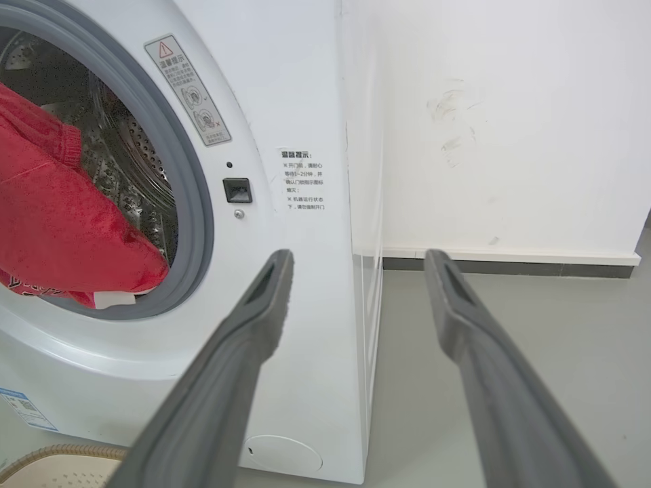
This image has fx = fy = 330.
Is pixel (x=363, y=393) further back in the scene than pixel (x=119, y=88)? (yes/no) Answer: Yes
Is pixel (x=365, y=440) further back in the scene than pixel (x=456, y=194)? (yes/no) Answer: No
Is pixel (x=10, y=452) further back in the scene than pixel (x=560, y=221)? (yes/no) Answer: No
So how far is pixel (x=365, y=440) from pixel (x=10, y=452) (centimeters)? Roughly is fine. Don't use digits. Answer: Sixty-seven centimetres
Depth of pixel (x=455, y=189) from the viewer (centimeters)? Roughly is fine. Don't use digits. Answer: Eighty-five centimetres
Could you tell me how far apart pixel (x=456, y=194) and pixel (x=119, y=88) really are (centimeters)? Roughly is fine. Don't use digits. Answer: Seventy-eight centimetres
